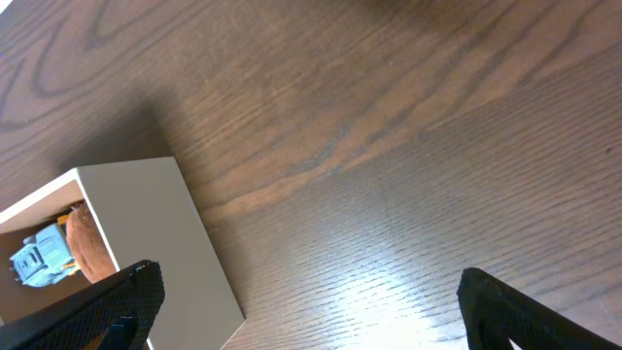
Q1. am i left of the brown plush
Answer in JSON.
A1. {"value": false}

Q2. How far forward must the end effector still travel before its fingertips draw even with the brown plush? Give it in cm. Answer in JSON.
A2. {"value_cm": 13.1}

